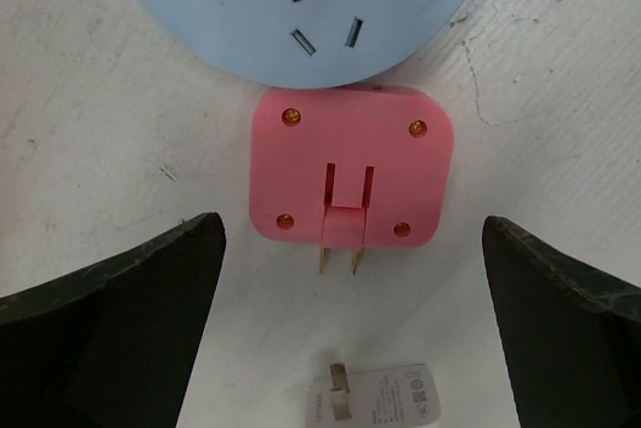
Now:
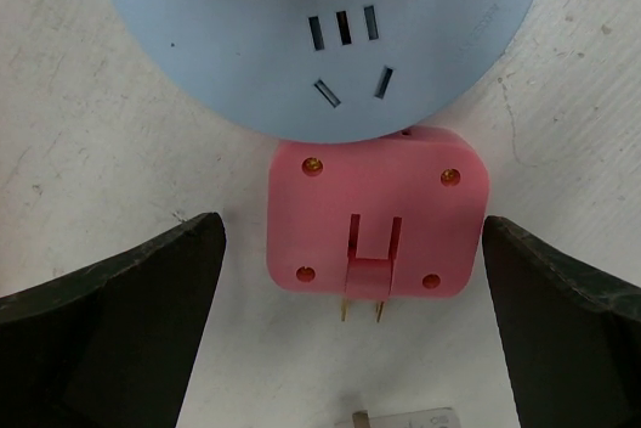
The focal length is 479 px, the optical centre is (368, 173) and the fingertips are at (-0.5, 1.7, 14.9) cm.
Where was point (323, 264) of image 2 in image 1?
[301, 212]
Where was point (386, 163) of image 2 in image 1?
[359, 115]
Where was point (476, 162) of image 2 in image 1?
[441, 115]
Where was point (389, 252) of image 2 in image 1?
[362, 201]
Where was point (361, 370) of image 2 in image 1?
[339, 325]
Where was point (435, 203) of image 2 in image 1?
[404, 154]
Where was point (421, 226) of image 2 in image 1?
[392, 176]
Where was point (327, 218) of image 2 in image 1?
[304, 167]
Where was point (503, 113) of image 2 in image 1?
[467, 75]
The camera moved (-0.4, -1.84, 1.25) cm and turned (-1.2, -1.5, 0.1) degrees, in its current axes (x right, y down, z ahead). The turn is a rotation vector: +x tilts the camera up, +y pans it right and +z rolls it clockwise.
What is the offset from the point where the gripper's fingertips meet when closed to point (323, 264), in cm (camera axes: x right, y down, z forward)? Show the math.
In image 1: (301, 212)
Lens distortion: small
Corrected for the turn = (301, 212) rotated by (1.2, 1.5, -0.1) degrees = (314, 202)
Shift in y = 202 - 264 = -62 px
Pixels from centre = 202 - 173 = 29 px
Depth = (focal length * move down - pixels from centre * move ahead) / shift = (479 * (-1.84) - 29 * 1.25) / (-62) = (-881.36 - 36.25) / (-62) = -917.61 / (-62) = 14.8 cm
Right of the camera = (x - centre x) * depth / focal length = (323 - 368) * 14.8 / 479 = -1.4 cm
Down from the camera = (y - centre y) * depth / focal length = (264 - 173) * 14.8 / 479 = 2.8 cm
Offset = (right, down, depth) - fingertips = (-1.4, 2.8, 14.8) - (-0.5, 1.7, 14.9) = (-0.9, 1.1, -0.1) cm
Between the fingers? yes
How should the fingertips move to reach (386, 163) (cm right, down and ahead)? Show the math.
In image 1: (359, 115)
Lens distortion: small
Corrected for the turn = (359, 115) rotated by (1.2, 1.5, -0.1) degrees = (371, 105)
Shift in y = 105 - 163 = -58 px
Pixels from centre = 105 - 173 = -68 px
Depth = (focal length * move down - pixels from centre * move ahead) / shift = (479 * (-1.84) - (-68) * 1.25) / (-58) = (-881.36 - (-85)) / (-58) = -796.36 / (-58) = 13.7 cm
Right of the camera = (x - centre x) * depth / focal length = (386 - 368) * 13.7 / 479 = 0.5 cm
Down from the camera = (y - centre y) * depth / focal length = (163 - 173) * 13.7 / 479 = -0.3 cm
Offset = (right, down, depth) - fingertips = (0.5, -0.3, 13.7) - (-0.5, 1.7, 14.9) = (1.0, -2.0, -1.2) cm
Between the fingers? no
